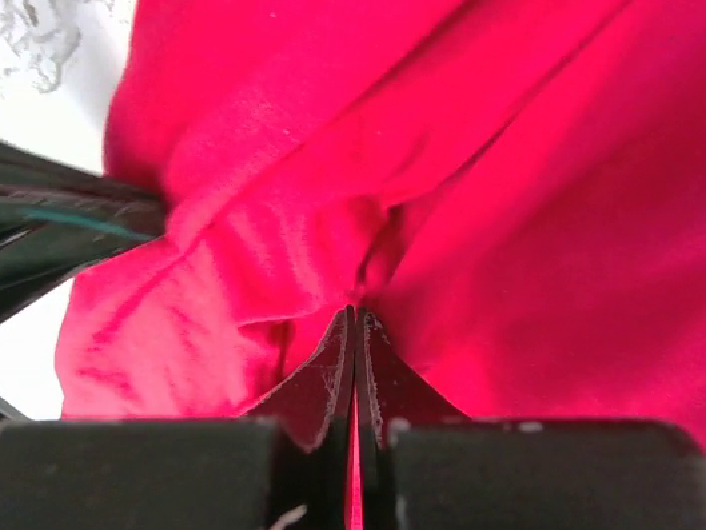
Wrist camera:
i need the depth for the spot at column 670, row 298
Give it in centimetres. The spot at column 670, row 298 sits about 11.2 cm away.
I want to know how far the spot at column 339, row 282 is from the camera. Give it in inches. It's about 5.6 in away.
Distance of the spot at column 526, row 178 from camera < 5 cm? No.
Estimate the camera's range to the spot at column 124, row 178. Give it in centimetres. 16.2 cm or so.
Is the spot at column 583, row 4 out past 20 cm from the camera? No.
